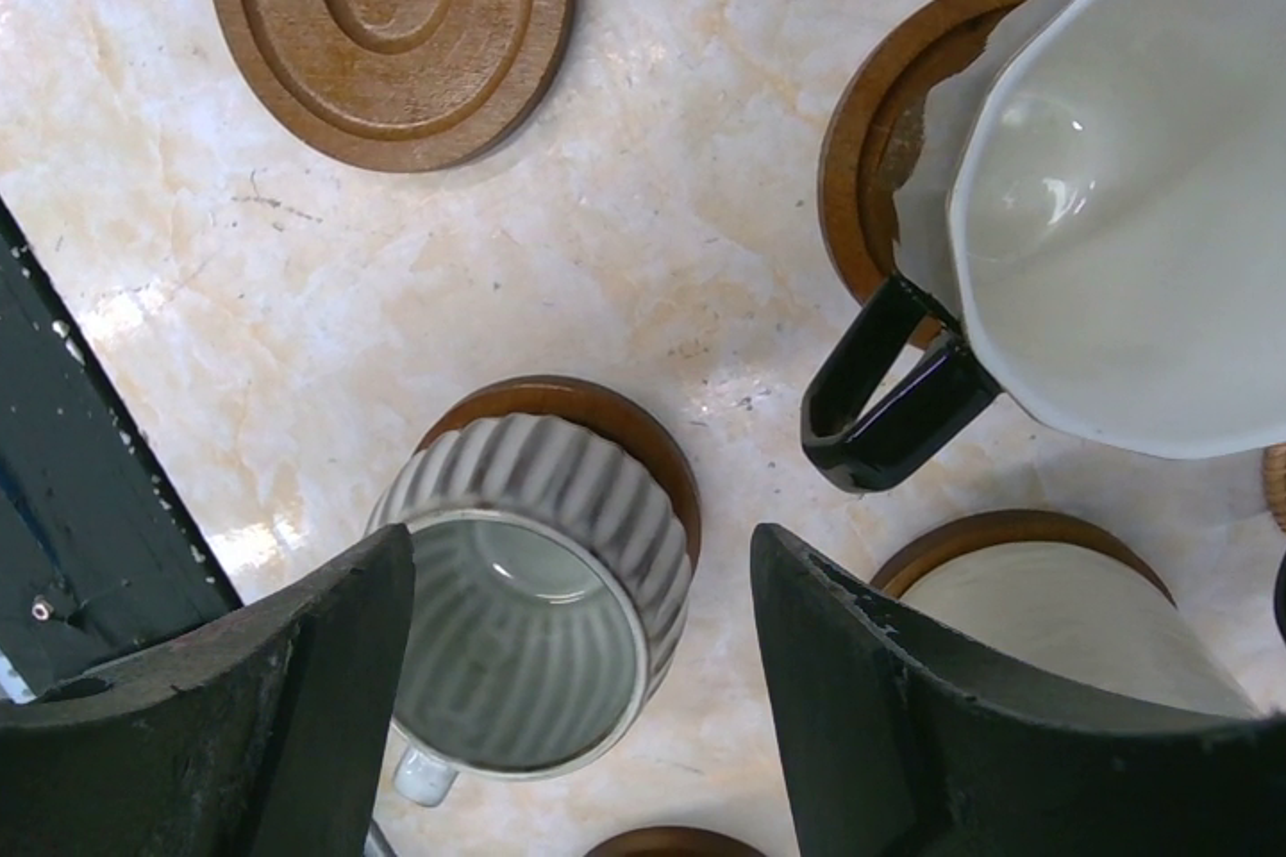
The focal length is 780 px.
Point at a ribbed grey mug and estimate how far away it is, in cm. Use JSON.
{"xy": [536, 513], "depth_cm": 19.4}
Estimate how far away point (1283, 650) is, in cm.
26.8
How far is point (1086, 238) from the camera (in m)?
0.210
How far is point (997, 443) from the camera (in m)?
0.256
